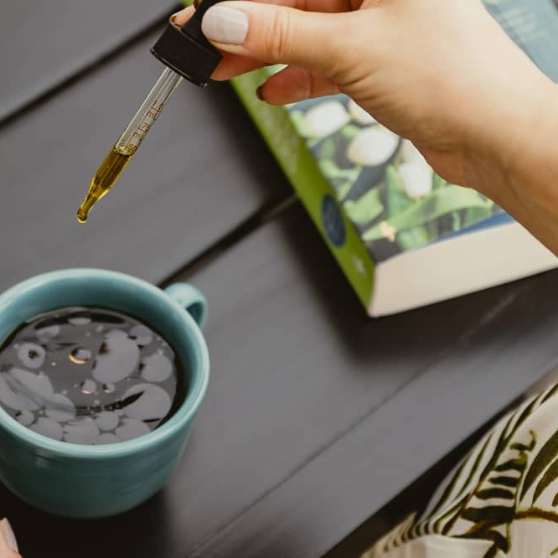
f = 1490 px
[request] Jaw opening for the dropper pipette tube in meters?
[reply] 0.008 m
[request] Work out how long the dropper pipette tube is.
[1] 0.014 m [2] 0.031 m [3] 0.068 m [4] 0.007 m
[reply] [3]
